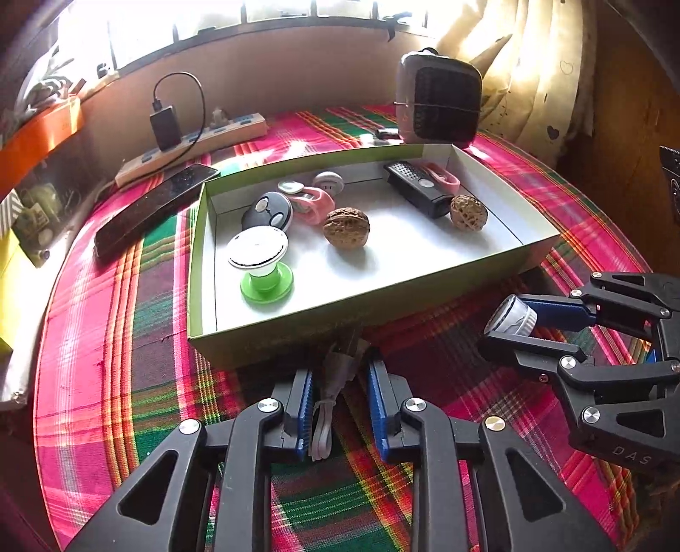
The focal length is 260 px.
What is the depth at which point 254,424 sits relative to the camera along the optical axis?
0.226ft

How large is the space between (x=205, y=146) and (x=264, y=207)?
25.4 centimetres

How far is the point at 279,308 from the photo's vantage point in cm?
14.6

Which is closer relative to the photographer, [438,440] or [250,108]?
[438,440]

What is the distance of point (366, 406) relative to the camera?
4.53 inches

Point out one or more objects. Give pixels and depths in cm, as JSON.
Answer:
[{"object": "green-footed suction holder", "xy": [259, 263], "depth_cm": 12.4}, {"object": "shallow green box", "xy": [340, 327], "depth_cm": 12.2}, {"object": "black phone", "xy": [153, 208], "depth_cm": 20.8}, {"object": "charger", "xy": [165, 128], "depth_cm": 27.2}, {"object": "small heater", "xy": [438, 100], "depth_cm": 23.9}, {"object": "dark plug", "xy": [334, 382], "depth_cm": 11.2}]

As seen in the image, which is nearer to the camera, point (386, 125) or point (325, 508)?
point (325, 508)

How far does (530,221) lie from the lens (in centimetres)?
16.5

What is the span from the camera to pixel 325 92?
1.447 ft

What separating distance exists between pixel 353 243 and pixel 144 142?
1.742 ft

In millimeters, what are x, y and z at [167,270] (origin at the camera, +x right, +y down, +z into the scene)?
(-133, -14, 170)

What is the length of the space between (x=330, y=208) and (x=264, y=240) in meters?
0.069

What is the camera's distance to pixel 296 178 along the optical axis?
8.09 inches

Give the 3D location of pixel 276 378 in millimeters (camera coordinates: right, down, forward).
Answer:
(-32, 45, 124)

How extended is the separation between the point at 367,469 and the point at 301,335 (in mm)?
69

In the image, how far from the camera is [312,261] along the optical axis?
16.9 centimetres

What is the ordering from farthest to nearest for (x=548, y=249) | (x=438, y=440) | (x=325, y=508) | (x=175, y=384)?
(x=548, y=249) > (x=175, y=384) > (x=325, y=508) > (x=438, y=440)

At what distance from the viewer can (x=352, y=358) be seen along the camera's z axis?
116 mm
